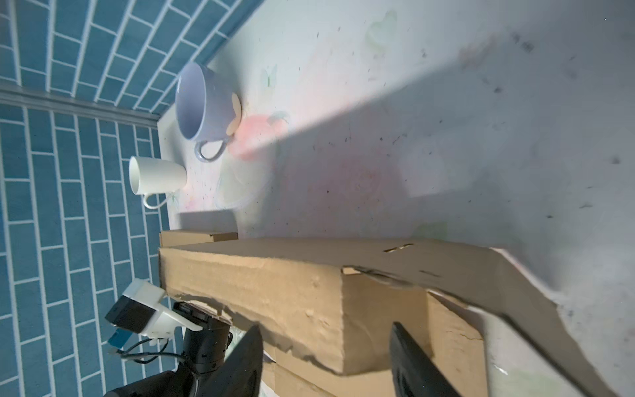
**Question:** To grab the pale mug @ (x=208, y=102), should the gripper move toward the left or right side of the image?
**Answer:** Left.

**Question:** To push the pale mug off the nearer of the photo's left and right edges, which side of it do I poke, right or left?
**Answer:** Right.

